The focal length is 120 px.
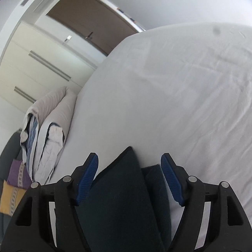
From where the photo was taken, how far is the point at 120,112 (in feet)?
1.003

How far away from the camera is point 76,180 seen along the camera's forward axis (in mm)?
74

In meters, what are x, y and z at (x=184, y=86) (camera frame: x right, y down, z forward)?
(0.101, -0.069, 0.186)

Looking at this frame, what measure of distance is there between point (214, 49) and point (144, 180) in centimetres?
27.6

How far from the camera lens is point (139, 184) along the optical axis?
163mm

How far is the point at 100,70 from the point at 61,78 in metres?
1.321

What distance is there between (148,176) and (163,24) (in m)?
1.874

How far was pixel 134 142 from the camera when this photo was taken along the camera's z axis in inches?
8.64

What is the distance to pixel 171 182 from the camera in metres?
0.081

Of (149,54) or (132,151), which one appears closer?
(132,151)

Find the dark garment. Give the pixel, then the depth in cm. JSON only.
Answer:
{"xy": [118, 194], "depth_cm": 18.4}

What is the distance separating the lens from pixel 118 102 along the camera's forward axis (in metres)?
0.337

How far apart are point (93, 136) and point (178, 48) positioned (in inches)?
13.78

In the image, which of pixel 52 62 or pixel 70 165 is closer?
pixel 70 165

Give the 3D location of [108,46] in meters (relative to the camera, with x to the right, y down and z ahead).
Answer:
(-0.365, -1.539, 1.980)

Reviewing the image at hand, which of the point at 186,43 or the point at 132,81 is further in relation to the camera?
the point at 132,81

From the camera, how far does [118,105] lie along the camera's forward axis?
33.2 cm

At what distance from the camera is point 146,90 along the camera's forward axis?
264 mm
